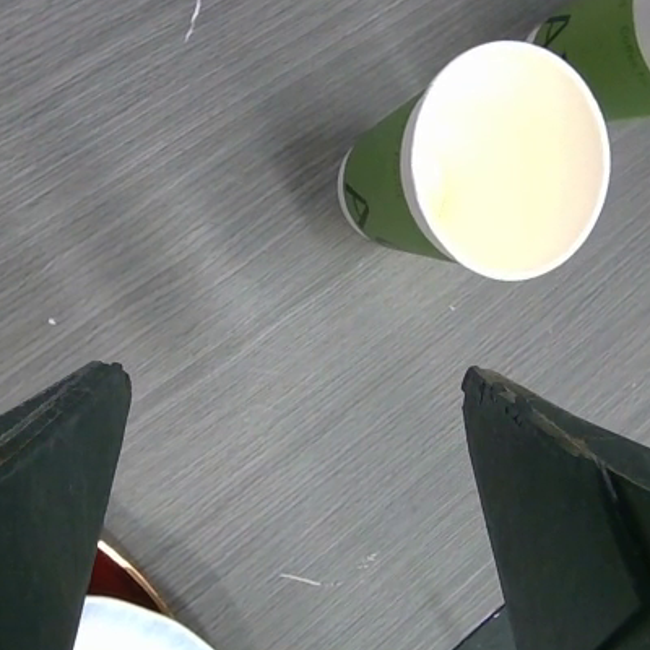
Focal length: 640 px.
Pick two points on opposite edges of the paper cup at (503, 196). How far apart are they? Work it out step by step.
True size ≈ 8.4 cm
Opposite edges: (421, 97), (559, 264)
Size in pixels = √((559 − 421)² + (264 − 97)²) = 217 px
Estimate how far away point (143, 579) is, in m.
0.288
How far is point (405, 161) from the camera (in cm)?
23.2
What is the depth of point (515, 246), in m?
0.257
